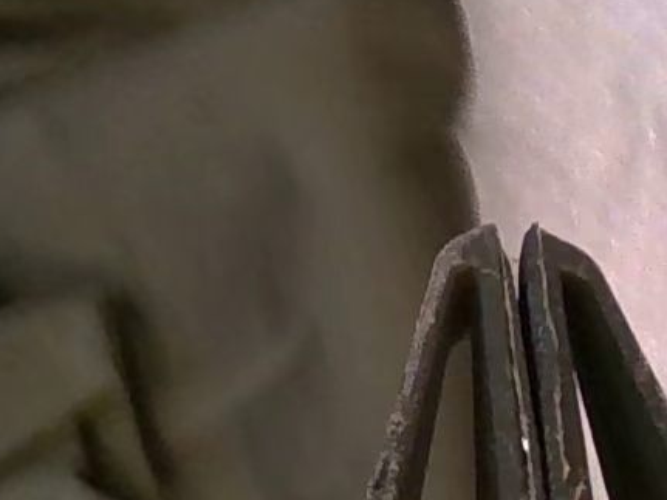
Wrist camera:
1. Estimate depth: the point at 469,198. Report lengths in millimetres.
approximately 256 millimetres
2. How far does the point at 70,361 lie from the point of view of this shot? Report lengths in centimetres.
approximately 25.8 centimetres
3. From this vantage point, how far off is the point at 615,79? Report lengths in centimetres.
approximately 27.1 centimetres
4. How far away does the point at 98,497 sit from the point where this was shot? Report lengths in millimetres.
approximately 260 millimetres
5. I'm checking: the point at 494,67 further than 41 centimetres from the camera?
no
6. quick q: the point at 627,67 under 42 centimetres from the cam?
yes
